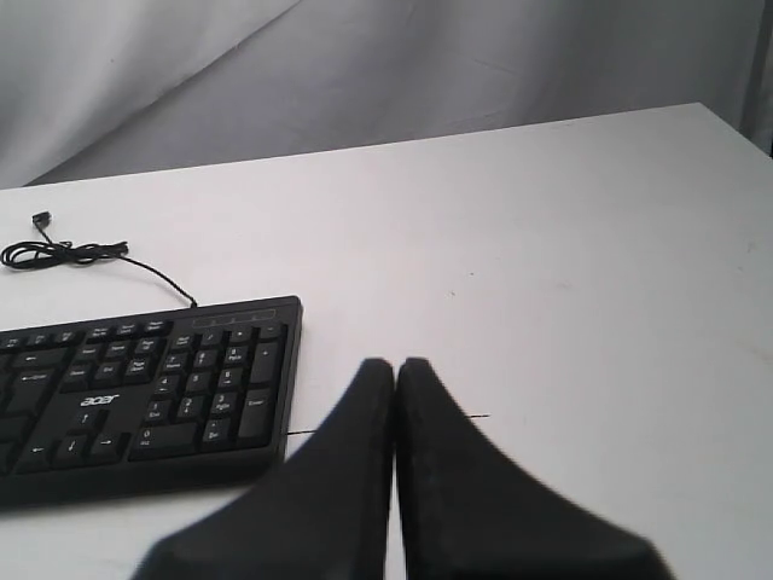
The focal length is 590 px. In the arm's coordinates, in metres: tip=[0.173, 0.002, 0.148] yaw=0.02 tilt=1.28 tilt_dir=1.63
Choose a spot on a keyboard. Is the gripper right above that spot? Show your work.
Keyboard: at (145, 393)
Spot straight below the gripper: below the image
Error right in the image ≈ -0.164 m
Error up in the image ≈ 0.163 m
Image right, in the arm's axes = (cos(yaw), sin(yaw)) = (cos(0.02), sin(0.02)) = (1.000, 0.020)
Image up, in the arm's axes = (-sin(yaw), cos(yaw)) = (-0.020, 1.000)
Move = error right * image right + error up * image up = -0.164 * (1.000, 0.020) + 0.163 * (-0.020, 1.000) = (-0.167, 0.160) m
Target = tip + move = (0.173, 0.002) + (-0.167, 0.160) = (0.006, 0.162) m
Length of the move = sqrt((-0.167)^2 + 0.160^2) = 0.231 m
Lined up (within 0.02 m)? 0.231 >= 0.02, so no
